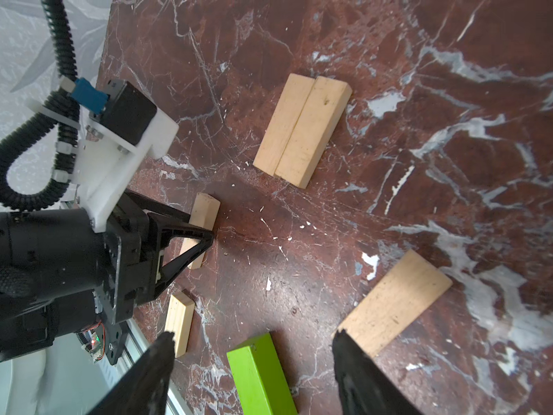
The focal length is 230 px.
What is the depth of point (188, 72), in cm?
29.5
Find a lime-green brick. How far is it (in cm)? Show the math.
Position in the image: (258, 374)
Edges: (236, 389), (283, 373)
Span in pixels = √((283 - 236)² + (389 - 373)²) = 50 px
Real span ≈ 4.0 cm
Depth = focal length · real span / span in pixels = 230 · 4.0 / 50 = 18.4 cm
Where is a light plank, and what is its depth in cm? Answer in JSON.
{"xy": [299, 84], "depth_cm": 18.2}
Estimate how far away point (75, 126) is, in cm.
13.5
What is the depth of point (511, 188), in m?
0.122
